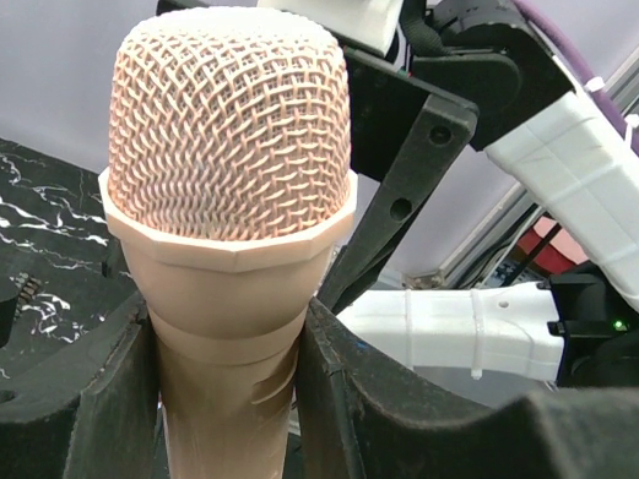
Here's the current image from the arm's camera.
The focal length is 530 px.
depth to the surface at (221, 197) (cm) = 8.1
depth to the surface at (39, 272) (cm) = 53.3
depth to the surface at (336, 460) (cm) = 9.2
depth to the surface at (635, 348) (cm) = 38.5
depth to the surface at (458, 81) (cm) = 27.4
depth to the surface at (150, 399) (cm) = 12.3
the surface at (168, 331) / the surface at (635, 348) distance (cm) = 37.3
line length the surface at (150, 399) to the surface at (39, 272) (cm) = 48.5
